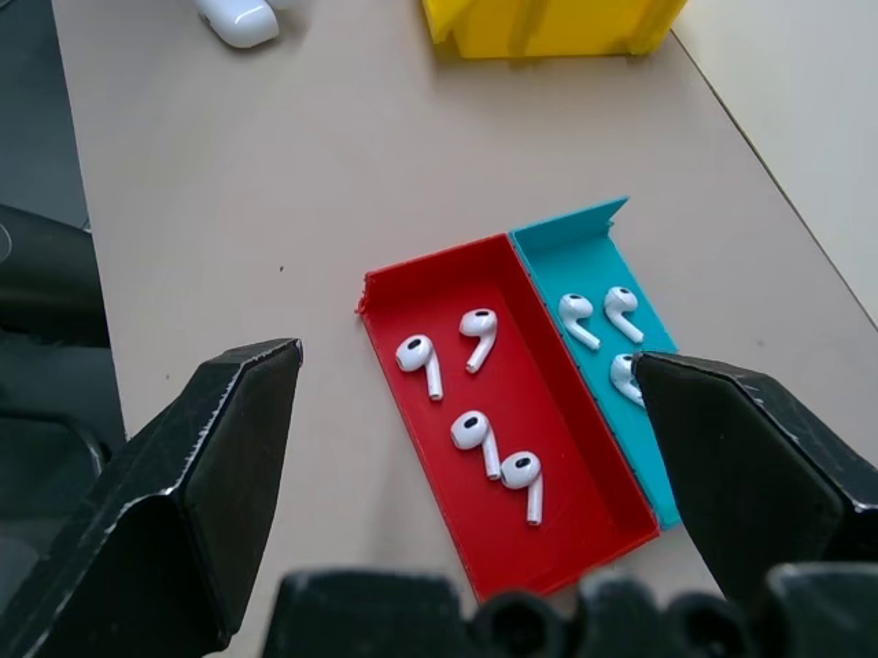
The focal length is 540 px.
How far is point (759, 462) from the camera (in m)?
0.068
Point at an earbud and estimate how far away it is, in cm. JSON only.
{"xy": [416, 352], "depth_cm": 24.6}
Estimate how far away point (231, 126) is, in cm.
29.4
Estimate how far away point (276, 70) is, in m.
0.316
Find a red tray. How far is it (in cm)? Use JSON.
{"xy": [535, 398], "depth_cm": 25.8}
